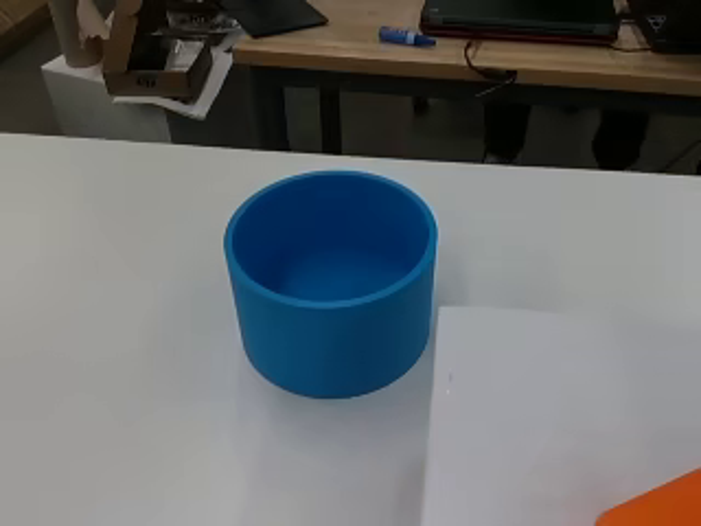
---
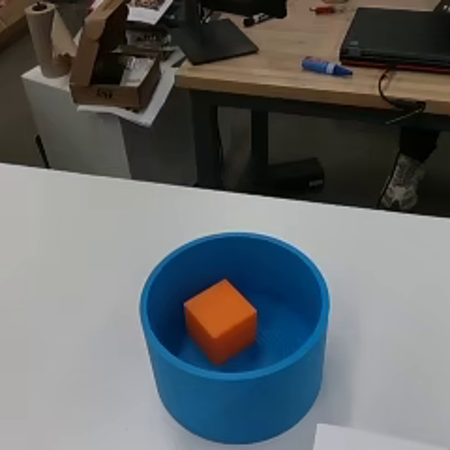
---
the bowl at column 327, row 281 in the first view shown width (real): 15.0 centimeters
